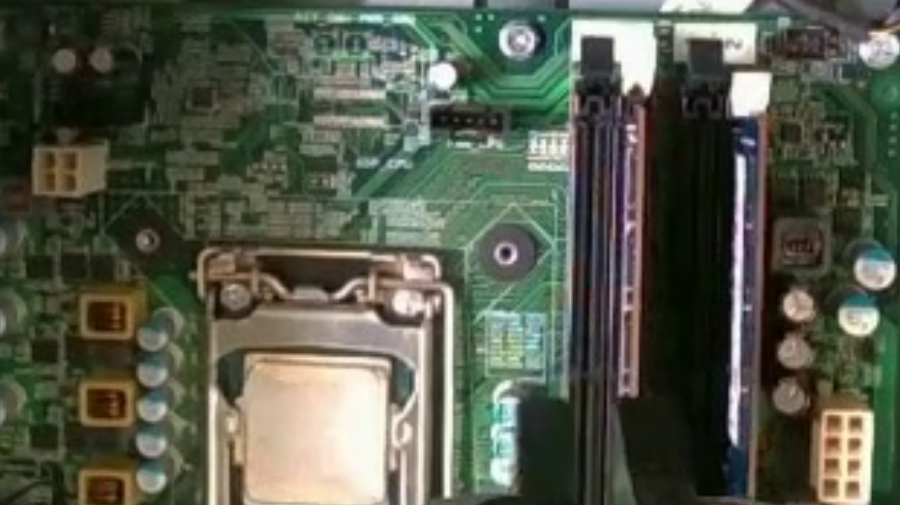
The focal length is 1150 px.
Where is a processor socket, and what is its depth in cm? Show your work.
Pixel: (329, 338)
Edge pixels: (206, 399), (450, 389)
Apparent size = √((450 − 206)² + (399 − 389)²) = 244 px
Physical size ≈ 5.0 cm
Distance = focal length × physical size / apparent size = 1150 × 5.0 / 244 = 23.6 cm
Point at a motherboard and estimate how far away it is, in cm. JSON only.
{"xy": [103, 288], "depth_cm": 23.6}
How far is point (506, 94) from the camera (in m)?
0.235
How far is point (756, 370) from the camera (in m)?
0.205
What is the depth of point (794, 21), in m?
0.231
